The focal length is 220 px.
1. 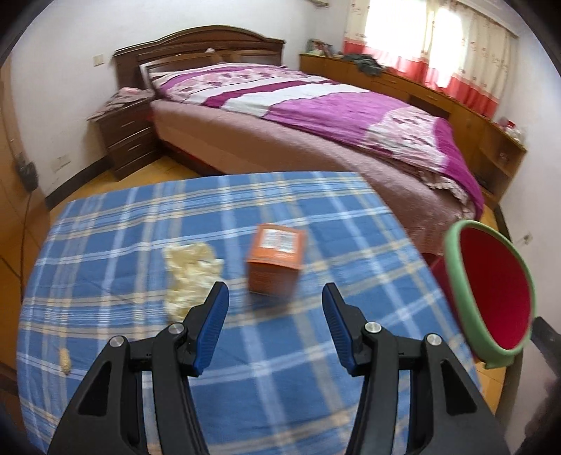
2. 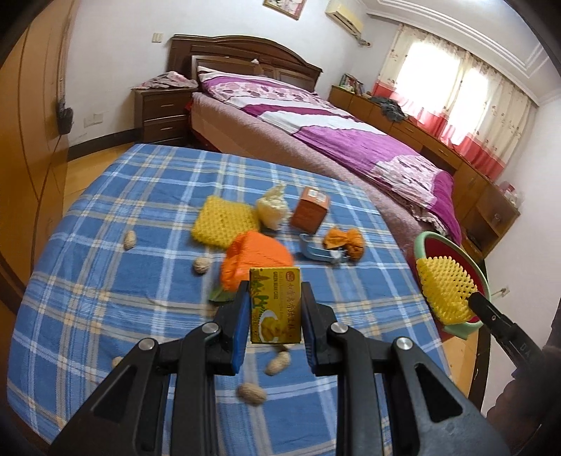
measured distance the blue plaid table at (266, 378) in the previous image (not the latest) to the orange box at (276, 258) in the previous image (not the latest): 100 millimetres
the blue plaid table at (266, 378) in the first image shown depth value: 145 millimetres
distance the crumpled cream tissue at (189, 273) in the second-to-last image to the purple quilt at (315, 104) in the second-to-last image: 936 millimetres
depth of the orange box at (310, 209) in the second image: 302 millimetres
